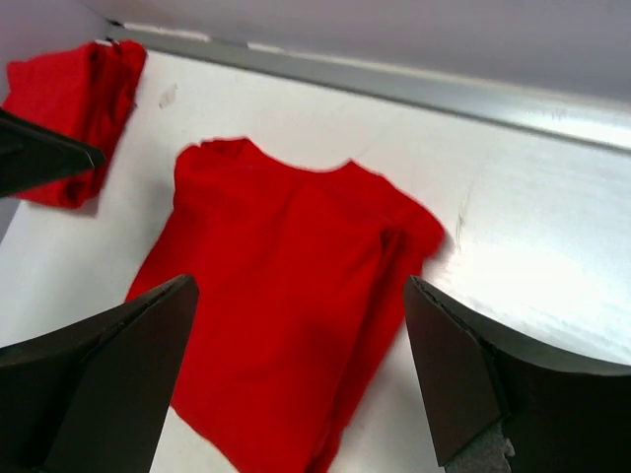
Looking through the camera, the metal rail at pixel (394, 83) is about 0.30 meters away.
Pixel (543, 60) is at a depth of 0.22 meters.
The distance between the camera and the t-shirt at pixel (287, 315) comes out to 0.26 meters.
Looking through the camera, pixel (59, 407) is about 0.07 meters away.
